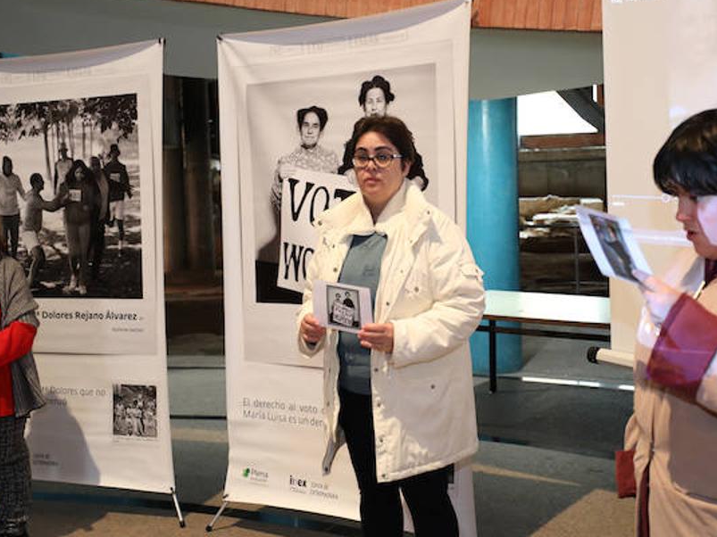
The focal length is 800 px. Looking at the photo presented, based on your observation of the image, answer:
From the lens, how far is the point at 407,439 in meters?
2.38

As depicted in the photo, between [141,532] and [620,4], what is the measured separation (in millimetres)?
2912

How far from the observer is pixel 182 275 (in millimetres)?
11619

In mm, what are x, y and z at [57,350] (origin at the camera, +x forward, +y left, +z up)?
(3889, 1402, -381)

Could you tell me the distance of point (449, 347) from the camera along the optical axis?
235 cm

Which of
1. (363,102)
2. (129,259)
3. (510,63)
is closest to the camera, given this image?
(363,102)

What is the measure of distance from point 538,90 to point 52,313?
3.68 m

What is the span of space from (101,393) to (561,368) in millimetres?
4156

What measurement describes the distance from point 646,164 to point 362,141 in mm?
959

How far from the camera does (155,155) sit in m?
3.67

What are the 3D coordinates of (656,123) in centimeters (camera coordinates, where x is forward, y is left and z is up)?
(257, -98, 48)

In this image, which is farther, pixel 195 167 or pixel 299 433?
pixel 195 167

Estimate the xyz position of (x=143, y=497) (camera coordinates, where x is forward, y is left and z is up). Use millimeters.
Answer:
(4076, 1054, -1128)

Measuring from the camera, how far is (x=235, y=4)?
3.84m

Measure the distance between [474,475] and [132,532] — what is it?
1.70m

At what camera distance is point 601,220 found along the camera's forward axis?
1.34 metres

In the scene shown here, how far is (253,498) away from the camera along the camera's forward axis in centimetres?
351

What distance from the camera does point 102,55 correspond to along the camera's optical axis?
3.71m

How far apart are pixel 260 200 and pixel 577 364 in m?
4.33

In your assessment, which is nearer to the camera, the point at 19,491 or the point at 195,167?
the point at 19,491

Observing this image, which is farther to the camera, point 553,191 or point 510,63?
point 553,191

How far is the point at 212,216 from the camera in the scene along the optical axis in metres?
11.6

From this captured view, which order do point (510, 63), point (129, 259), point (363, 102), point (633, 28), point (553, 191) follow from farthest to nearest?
point (553, 191) → point (510, 63) → point (129, 259) → point (363, 102) → point (633, 28)
